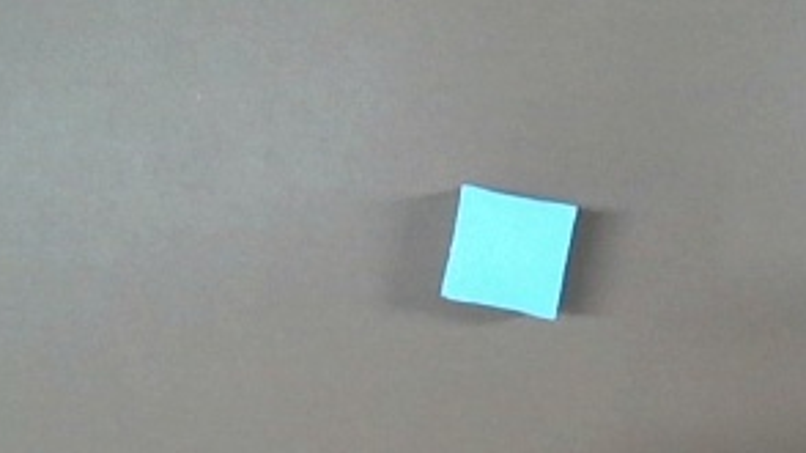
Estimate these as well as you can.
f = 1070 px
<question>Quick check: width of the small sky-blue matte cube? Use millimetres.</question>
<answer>59</answer>
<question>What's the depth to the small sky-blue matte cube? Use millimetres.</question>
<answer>543</answer>
